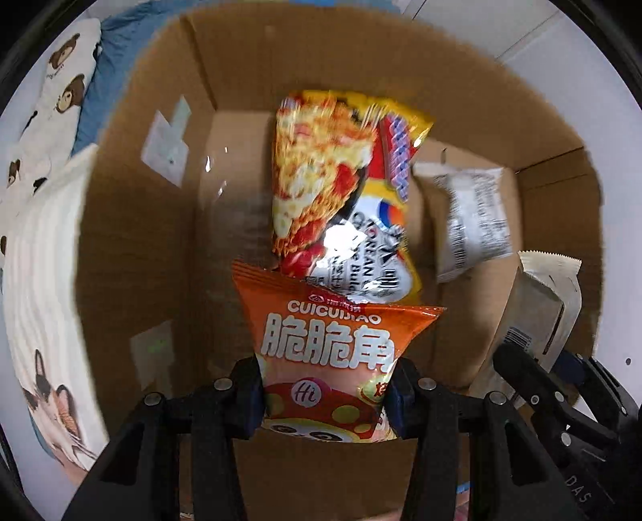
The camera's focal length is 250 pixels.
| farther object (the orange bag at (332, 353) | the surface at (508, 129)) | surface at (508, 129) |
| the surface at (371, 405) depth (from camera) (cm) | 7.9 |
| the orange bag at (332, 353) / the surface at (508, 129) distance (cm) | 23.6 |
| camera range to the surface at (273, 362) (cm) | 8.1 |
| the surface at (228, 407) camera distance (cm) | 6.8 |
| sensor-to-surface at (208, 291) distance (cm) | 17.2 |
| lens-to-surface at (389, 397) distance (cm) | 7.7 |
